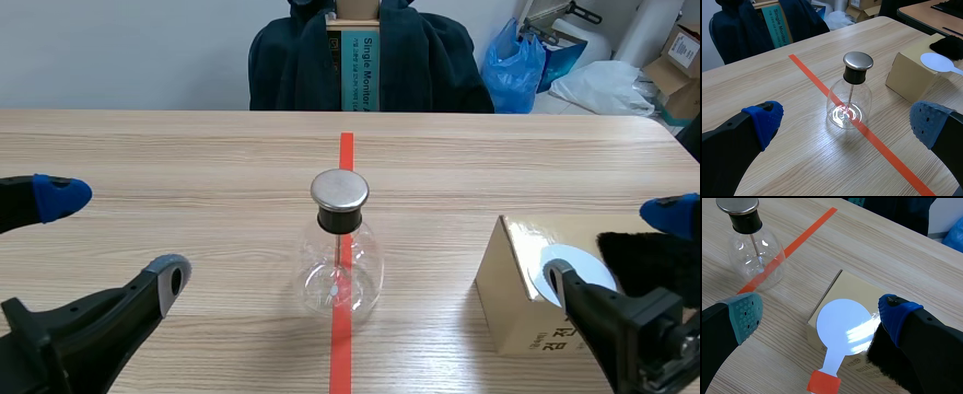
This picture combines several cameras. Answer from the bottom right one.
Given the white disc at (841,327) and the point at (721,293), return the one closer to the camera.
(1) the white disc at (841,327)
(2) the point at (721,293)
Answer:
1
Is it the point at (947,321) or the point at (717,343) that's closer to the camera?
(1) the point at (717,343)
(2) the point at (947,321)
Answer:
1
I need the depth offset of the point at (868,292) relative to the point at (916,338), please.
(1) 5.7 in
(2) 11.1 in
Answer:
1
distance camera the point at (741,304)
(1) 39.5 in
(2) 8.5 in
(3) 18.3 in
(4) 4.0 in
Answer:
4
